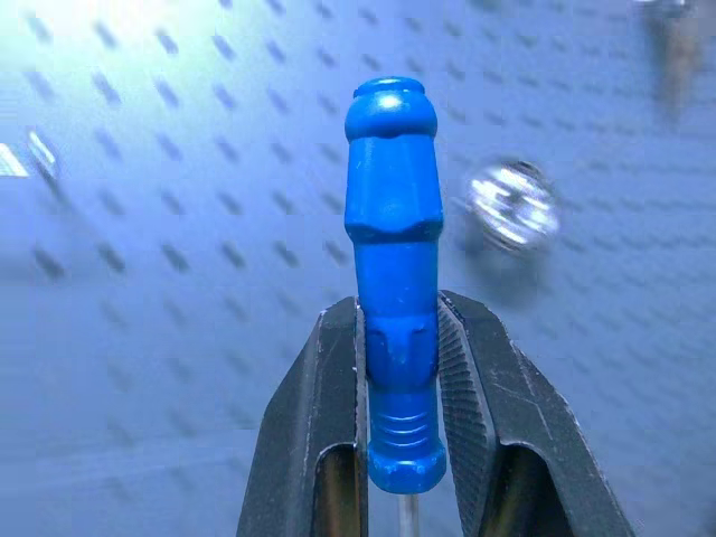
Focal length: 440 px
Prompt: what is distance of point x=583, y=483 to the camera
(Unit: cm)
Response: About 5.5 cm.

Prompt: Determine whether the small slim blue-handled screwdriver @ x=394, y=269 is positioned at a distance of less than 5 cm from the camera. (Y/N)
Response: N

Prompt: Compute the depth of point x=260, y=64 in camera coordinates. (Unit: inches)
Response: Point x=260, y=64 sits about 8.6 in away.

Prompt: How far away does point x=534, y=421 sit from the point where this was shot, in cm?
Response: That's 6.2 cm.

